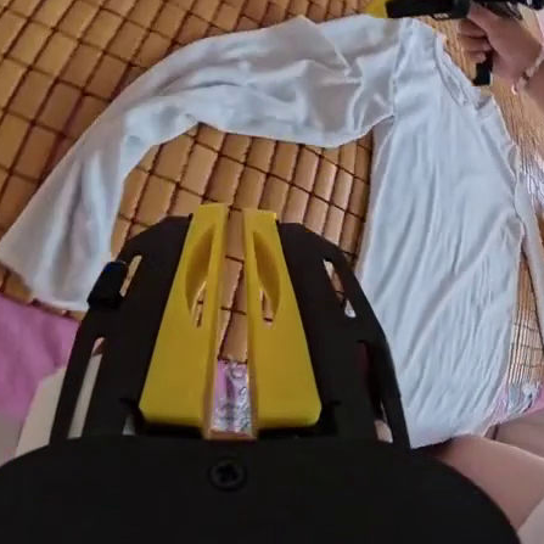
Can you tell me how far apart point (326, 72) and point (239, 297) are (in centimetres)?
26.4

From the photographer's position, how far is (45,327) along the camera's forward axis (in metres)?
0.223

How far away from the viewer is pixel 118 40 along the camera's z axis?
0.765 ft

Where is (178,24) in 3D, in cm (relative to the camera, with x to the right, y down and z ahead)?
(-8.7, -23.2, 26.1)

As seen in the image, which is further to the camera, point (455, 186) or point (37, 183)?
point (455, 186)

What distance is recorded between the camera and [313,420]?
6.7 centimetres

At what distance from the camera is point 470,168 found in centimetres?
53.0

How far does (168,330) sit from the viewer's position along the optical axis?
0.254ft

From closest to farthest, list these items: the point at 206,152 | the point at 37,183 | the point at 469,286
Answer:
the point at 37,183, the point at 206,152, the point at 469,286

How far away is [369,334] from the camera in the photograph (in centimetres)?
8.3

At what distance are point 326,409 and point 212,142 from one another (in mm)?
263

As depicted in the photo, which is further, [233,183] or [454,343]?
[454,343]

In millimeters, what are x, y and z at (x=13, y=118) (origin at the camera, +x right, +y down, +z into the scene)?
(-198, -109, 196)

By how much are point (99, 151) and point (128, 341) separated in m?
0.205

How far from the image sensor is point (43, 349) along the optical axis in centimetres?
22.2

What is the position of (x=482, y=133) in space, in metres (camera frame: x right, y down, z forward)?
(0.425, -0.253, 0.572)

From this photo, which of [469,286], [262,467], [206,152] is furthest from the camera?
[469,286]

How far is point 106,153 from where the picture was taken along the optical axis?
22.5cm

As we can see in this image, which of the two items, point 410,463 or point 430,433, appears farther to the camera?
point 430,433

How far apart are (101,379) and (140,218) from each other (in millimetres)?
209

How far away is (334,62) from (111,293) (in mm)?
381

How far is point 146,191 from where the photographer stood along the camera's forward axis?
255 millimetres

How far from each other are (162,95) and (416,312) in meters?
0.391
